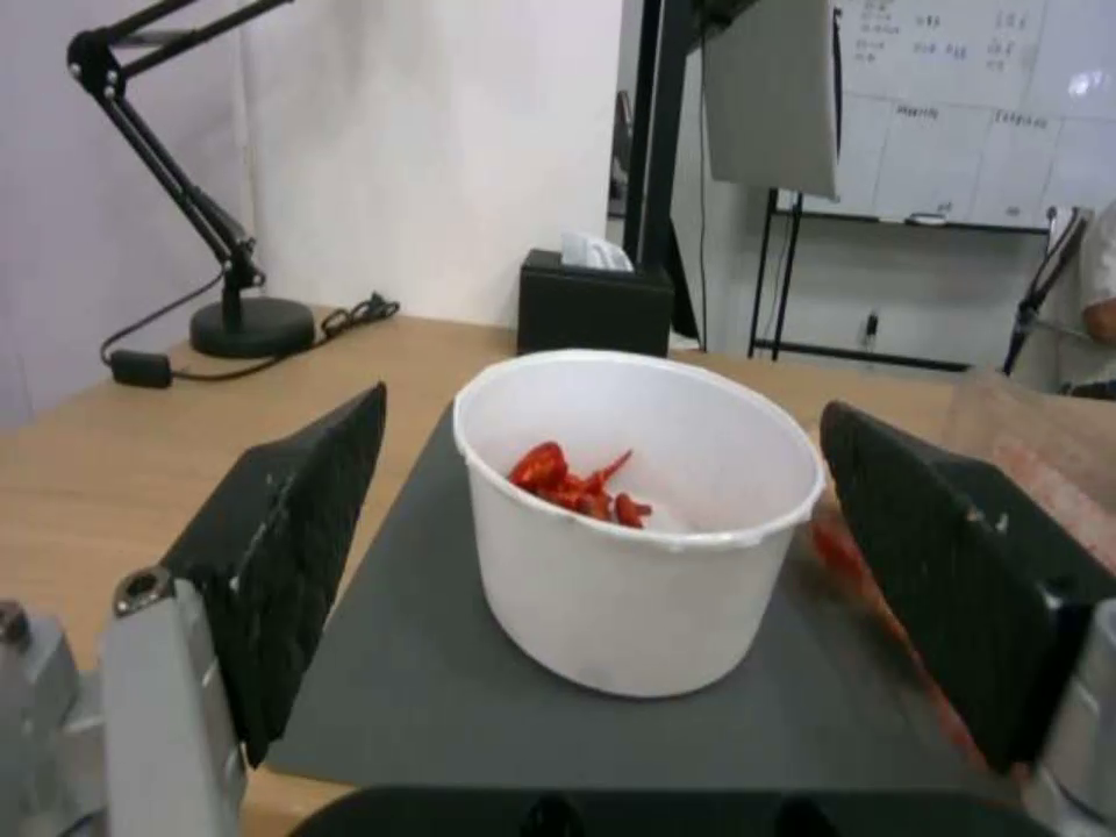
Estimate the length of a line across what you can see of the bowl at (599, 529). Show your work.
Physical size ≈ 21.5 cm
Edge pixels: (539, 662), (675, 363)
Size in pixels = √((675 − 539)² + (662 − 363)²) = 328 px
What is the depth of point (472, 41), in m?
0.759
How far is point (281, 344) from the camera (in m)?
0.666
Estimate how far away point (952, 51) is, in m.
2.492
